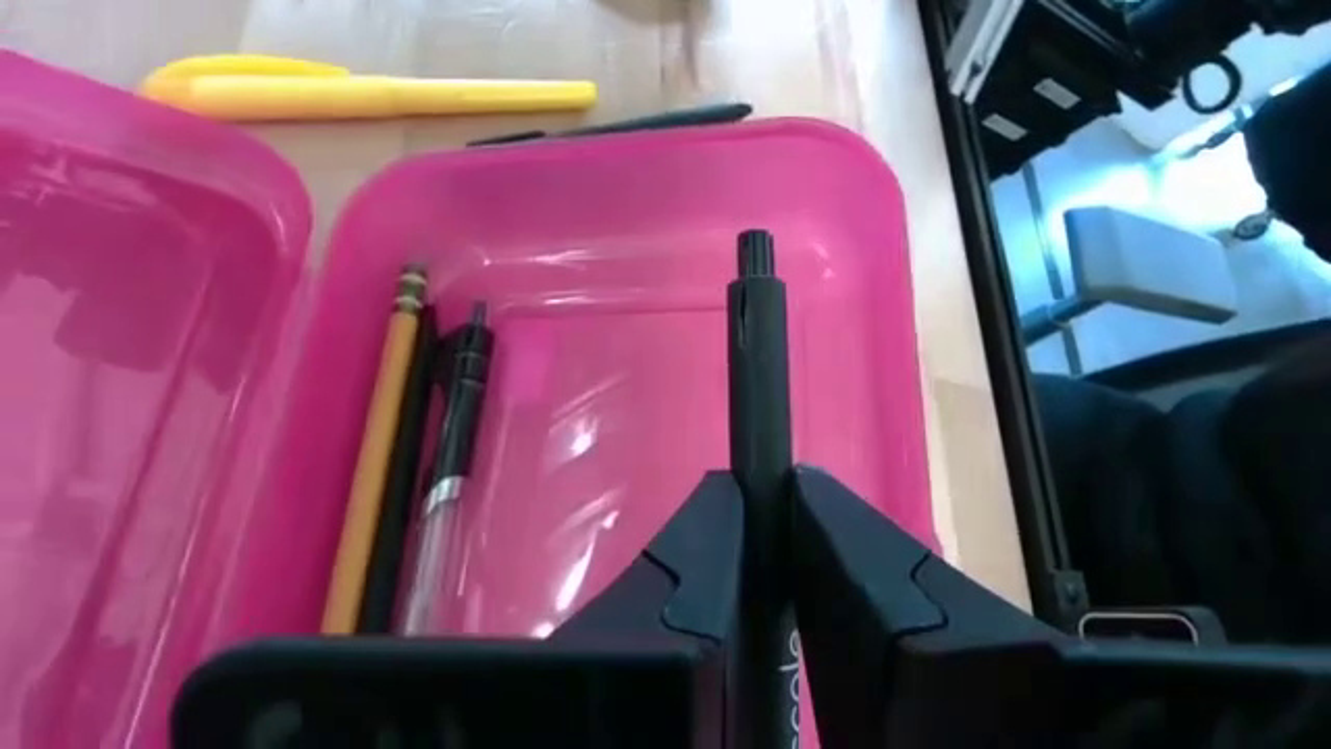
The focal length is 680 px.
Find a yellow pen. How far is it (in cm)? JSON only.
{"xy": [229, 86], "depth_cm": 18.2}
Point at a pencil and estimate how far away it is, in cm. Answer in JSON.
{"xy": [400, 342], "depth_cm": 18.2}
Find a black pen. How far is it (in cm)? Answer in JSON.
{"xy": [473, 340], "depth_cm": 19.0}
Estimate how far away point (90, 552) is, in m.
0.144
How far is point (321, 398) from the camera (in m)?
0.176
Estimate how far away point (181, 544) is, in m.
0.153
